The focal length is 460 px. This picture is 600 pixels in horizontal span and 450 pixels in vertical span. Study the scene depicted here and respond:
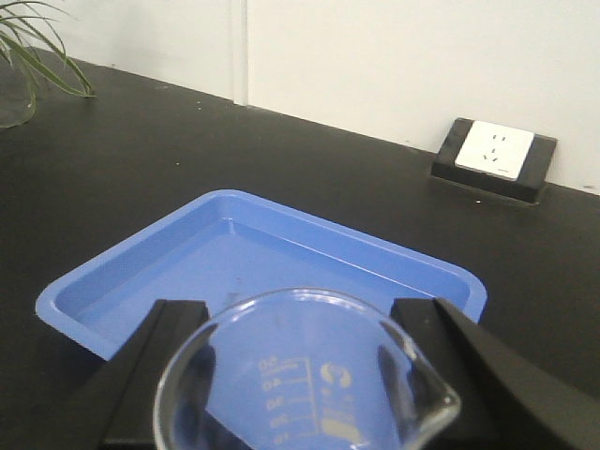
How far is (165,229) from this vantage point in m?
0.488

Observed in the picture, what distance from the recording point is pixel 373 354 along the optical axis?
105 millimetres

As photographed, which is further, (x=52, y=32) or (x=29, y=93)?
(x=52, y=32)

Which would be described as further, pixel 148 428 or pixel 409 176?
pixel 409 176

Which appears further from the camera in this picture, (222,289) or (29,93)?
(29,93)

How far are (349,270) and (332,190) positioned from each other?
0.180 metres

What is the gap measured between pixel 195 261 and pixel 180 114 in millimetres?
461

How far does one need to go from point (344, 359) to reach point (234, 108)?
853 millimetres

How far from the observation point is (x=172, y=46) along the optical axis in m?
0.997

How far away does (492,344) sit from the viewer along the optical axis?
0.306ft

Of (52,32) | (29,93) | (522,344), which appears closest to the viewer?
(522,344)

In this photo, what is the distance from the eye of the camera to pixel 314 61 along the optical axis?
828 mm

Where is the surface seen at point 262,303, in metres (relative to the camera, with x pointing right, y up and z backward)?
(-0.009, -0.022, -0.112)

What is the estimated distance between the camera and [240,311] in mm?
108

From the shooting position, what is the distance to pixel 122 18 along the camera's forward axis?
1042 millimetres

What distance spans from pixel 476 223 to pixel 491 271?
9.9cm

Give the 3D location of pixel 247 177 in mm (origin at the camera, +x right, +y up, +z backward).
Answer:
(-73, 48, -661)

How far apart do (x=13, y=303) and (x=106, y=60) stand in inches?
33.83

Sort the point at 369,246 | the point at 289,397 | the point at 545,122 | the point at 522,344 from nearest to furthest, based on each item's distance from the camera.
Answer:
the point at 289,397, the point at 522,344, the point at 369,246, the point at 545,122

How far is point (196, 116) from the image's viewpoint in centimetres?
86.7

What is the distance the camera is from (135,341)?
9.7 cm

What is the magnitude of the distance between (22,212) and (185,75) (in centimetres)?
54.4

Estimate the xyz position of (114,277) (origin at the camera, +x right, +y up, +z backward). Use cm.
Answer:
(-17.4, -6.2, -43.9)
